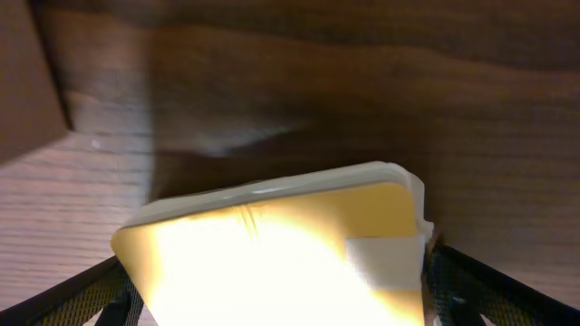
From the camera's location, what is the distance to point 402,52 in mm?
71

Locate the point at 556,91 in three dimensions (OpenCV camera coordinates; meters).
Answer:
(0.067, -0.018, 0.072)

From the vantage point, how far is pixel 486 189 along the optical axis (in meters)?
0.084

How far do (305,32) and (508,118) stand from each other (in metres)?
0.057

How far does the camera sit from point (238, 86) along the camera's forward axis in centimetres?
7.7

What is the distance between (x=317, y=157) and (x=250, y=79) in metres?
0.028

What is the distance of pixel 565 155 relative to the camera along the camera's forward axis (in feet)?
0.257

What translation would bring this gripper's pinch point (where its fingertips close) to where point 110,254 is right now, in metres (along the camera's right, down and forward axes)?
(-0.063, -0.002, 0.009)

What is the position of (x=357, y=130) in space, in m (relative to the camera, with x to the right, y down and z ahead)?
(0.019, -0.008, 0.080)

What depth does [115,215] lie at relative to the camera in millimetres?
97

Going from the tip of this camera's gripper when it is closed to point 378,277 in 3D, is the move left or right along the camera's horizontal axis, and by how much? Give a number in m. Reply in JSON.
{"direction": "right", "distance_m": 0.023}

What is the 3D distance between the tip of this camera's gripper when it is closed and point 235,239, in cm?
2.9

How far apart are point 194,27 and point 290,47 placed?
0.079 feet

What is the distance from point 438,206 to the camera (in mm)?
87

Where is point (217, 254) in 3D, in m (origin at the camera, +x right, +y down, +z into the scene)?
(-0.018, 0.024, 0.076)

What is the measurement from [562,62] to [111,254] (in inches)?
5.67

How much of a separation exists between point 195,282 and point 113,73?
0.197ft

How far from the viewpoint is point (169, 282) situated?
3.13 inches

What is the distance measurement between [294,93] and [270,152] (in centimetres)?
1.8

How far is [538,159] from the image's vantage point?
7.9 cm

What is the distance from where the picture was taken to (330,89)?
0.076 m
